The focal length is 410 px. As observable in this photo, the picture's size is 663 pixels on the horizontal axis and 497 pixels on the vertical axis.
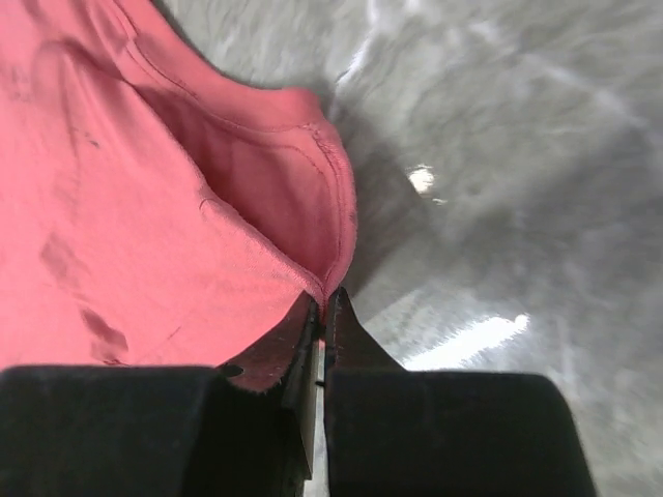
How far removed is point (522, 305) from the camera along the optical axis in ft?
0.515

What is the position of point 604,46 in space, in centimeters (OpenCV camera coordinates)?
(8.3, -6.3, 12.6)

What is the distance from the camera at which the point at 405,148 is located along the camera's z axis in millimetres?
164

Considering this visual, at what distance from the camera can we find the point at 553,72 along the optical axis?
0.439 feet

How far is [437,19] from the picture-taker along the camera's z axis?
146mm

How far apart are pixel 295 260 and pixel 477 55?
0.114m

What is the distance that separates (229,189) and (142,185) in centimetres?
6.5

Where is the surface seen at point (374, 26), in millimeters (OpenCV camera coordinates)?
(13, -86, 158)

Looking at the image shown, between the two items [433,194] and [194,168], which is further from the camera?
[194,168]

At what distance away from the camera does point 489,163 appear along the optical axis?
0.150 metres

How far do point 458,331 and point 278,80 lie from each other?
13.6cm

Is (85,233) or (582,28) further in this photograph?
(85,233)

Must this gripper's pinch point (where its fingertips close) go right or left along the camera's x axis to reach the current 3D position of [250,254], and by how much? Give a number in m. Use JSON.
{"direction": "left", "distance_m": 0.041}

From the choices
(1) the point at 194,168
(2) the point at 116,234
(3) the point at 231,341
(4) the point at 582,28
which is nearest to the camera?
(4) the point at 582,28

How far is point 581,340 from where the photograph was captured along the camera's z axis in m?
0.150

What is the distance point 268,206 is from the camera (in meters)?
0.205

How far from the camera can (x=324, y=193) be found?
7.29 inches

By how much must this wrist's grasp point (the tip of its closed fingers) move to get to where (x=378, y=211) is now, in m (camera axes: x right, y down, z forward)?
(0.022, -0.033, 0.027)

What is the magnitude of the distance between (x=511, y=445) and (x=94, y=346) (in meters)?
0.358

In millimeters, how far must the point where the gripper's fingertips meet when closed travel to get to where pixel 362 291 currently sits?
43

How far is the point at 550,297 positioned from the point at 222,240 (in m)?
0.160

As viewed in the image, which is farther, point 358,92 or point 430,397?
point 358,92

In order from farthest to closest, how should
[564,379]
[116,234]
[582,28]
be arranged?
[116,234] → [564,379] → [582,28]

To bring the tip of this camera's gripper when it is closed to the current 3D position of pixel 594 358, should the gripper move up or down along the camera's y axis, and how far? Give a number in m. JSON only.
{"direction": "down", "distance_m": 0.023}

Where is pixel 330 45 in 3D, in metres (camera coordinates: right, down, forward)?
(-0.004, -0.083, 0.168)

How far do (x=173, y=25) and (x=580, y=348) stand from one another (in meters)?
0.236

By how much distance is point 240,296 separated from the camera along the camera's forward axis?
8.93 inches
